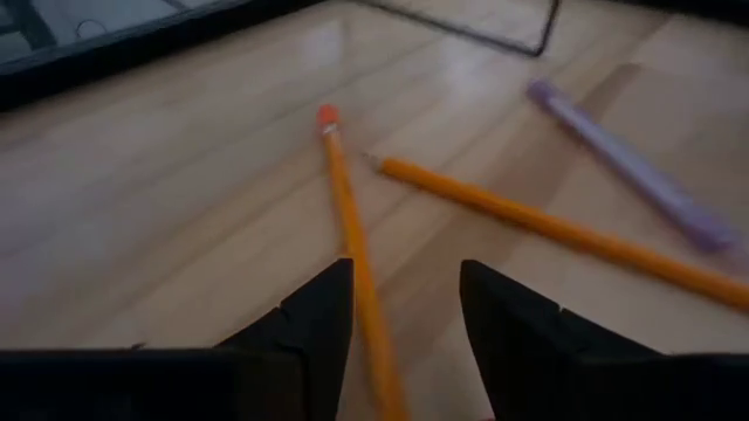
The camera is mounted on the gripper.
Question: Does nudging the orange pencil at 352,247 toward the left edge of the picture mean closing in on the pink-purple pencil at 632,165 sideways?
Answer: no

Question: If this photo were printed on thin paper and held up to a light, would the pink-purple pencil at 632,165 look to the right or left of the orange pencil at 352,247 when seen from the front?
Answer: right

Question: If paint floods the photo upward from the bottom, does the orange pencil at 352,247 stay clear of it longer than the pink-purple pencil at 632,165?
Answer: no

